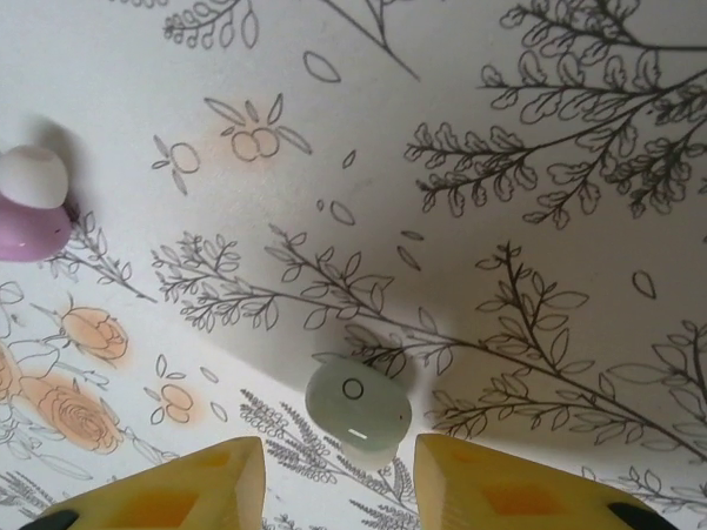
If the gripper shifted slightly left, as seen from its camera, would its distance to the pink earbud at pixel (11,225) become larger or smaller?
smaller
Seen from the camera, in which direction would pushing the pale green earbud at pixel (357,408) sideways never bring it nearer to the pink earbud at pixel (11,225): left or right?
right
